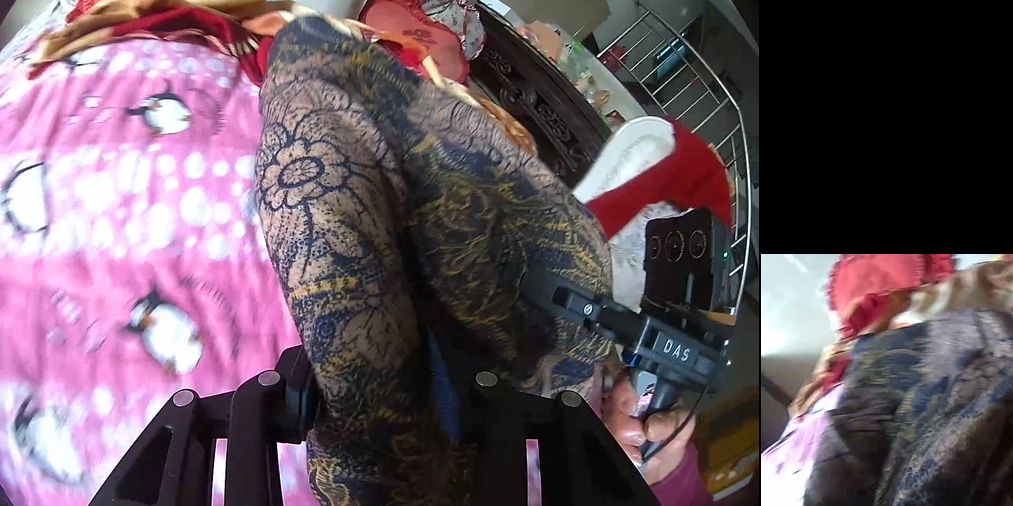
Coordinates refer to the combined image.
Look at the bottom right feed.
**Where along the depth axis is the point at (802, 309), counting from the camera?
A. 0.90 metres B. 1.43 metres C. 2.29 metres**
B.

**What's the spatial distance between the point at (771, 376) and the point at (792, 342)?
A. 0.05 metres B. 0.37 metres C. 0.09 metres D. 0.18 metres**
B.

**Between the point at (792, 342) and the point at (896, 278), which is further from where the shot was taken?
A. the point at (896, 278) B. the point at (792, 342)**
B.

**Tell me how far into the scene the point at (771, 376) sits, measured from the camera.
A. 1.82 metres B. 0.95 metres**
A.

**What's the distance from my viewpoint to the point at (784, 372)?
A. 8.14 metres B. 1.77 metres C. 3.80 metres D. 0.83 metres**
B.

